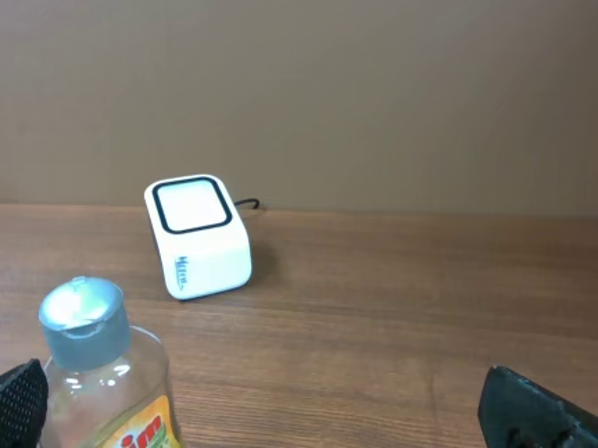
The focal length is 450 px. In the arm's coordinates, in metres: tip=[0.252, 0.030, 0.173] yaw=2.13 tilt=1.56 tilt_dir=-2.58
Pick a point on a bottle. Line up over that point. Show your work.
Bottle: pixel (111, 426)
Spot straight below the gripper: below the image
Gap right in the image: about -0.064 m
Gap up in the image: about 0.056 m
Image right, in the arm's axes = (cos(yaw), sin(yaw)) = (cos(2.13), sin(2.13)) = (-0.531, 0.848)
Image up, in the arm's axes = (-sin(yaw), cos(yaw)) = (-0.848, -0.531)
Move = gap right * image right + gap up * image up = -0.064 * (-0.531, 0.848) + 0.056 * (-0.848, -0.531) = (-0.014, -0.084) m
New position = tip + move = (0.252, 0.030) + (-0.014, -0.084) = (0.238, -0.054) m
Length of the move = sqrt((-0.014)^2 + (-0.084)^2) = 0.085 m
Lined up before the move (within 0.02 m)? 0.085 >= 0.02, so no
